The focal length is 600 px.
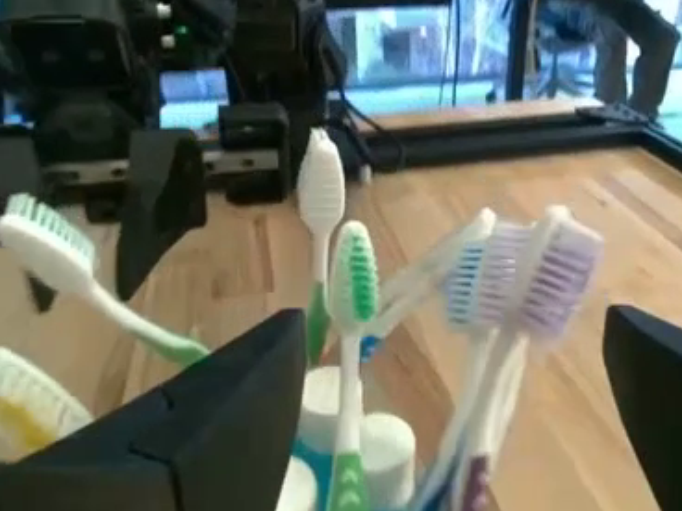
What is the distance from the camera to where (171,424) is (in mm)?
67

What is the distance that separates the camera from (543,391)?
1.073 ft

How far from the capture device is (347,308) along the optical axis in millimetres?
164

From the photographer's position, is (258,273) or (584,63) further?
(584,63)

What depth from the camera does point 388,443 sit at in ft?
0.58

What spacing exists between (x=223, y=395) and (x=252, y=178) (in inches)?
10.16

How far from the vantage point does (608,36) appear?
104.70 inches

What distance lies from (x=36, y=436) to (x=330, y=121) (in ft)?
1.66

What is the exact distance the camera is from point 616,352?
9.6 cm

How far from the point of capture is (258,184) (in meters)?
0.33

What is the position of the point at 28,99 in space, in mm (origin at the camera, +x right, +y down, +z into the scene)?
(-141, -72, 285)

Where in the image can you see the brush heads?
[517,271]

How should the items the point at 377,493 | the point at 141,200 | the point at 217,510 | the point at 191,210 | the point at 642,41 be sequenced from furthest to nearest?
the point at 642,41 → the point at 191,210 → the point at 141,200 → the point at 377,493 → the point at 217,510

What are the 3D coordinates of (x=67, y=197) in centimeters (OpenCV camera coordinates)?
(-13.0, -2.9, 30.1)

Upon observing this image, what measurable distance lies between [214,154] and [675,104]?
11.871 feet

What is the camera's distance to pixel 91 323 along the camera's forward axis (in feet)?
1.35

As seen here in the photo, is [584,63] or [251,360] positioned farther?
[584,63]

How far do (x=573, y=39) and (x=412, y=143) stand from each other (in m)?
2.59
